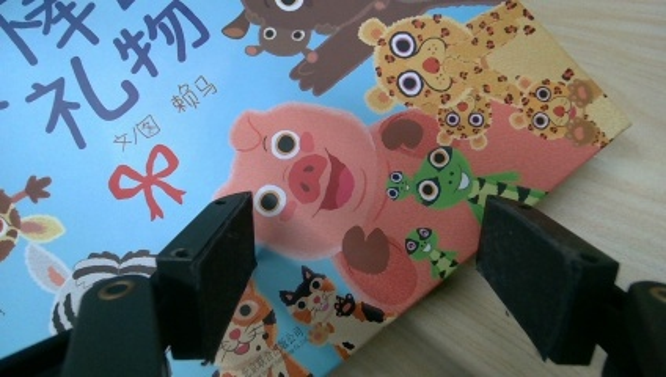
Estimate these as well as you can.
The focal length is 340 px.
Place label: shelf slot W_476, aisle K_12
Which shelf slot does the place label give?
The label gives shelf slot W_476.
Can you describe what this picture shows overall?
A picture book with a colourful cover of cartoon animals and Chinese writing lies on a pale wood-grain surface. Black gripper fingers reach in from the lower left and lower right.
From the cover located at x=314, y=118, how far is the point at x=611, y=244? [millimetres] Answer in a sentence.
My estimate is 104 mm.
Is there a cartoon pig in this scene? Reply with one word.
Yes
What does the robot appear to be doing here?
Reaching toward a picture book
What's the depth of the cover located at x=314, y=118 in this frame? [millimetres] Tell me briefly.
Approximately 96 mm.
